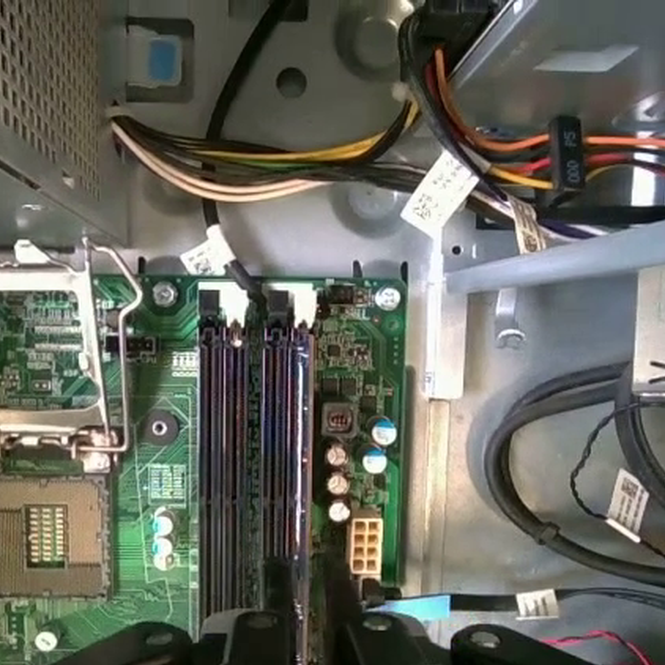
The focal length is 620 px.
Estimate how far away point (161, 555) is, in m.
0.209
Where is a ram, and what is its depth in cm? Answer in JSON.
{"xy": [304, 475], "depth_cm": 19.1}
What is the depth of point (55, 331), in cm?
20.1
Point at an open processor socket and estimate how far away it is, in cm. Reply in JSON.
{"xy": [41, 534], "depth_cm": 20.7}
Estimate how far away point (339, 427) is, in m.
0.201
